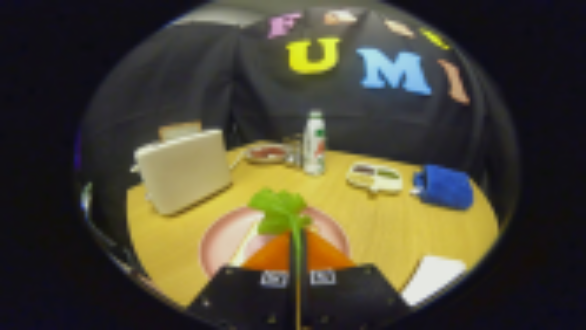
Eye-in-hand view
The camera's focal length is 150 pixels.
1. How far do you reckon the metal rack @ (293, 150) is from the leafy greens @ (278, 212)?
About 30.8 cm
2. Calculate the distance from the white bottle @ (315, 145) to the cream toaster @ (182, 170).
About 30.5 cm
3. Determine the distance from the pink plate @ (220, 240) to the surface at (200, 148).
About 19.7 cm
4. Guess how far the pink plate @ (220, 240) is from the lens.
About 16.7 cm
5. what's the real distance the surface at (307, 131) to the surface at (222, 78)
About 74.3 cm
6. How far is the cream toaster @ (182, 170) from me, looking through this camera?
About 22.6 cm
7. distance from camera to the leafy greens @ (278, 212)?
About 14.6 cm
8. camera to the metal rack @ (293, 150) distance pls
About 43.5 cm
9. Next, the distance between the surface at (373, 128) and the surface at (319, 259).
About 60.3 cm
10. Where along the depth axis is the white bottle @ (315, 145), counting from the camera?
About 36.2 cm
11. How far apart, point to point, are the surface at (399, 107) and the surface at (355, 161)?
About 33.1 cm
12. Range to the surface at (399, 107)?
About 44.4 cm
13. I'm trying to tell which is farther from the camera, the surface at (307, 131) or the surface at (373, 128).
The surface at (373, 128)
